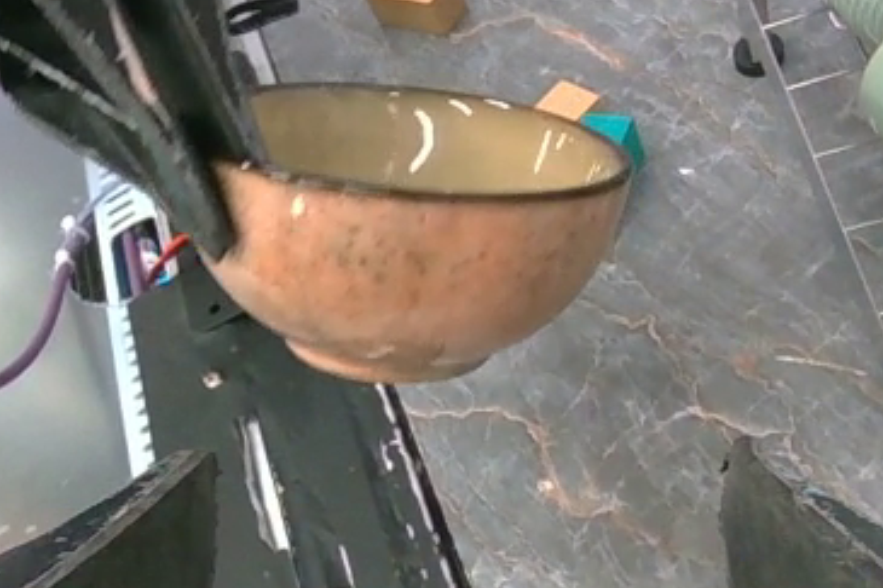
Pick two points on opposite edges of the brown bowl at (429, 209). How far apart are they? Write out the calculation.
Actual span ≈ 9.4 cm
Edges: (234, 222), (605, 251)
Span in pixels = √((605 − 234)² + (251 − 222)²) = 372 px
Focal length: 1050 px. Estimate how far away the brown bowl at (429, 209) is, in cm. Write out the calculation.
Depth = focal length × actual span ÷ span in pixels = 1050 × 9.4 ÷ 372 = 26.5 cm
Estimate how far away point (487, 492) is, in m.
0.423
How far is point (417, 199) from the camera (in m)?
0.241
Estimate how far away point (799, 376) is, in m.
0.403
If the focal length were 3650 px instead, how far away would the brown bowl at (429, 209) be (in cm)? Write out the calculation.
Depth = focal length × actual span ÷ span in pixels = 3650 × 9.4 ÷ 372 = 92.2 cm
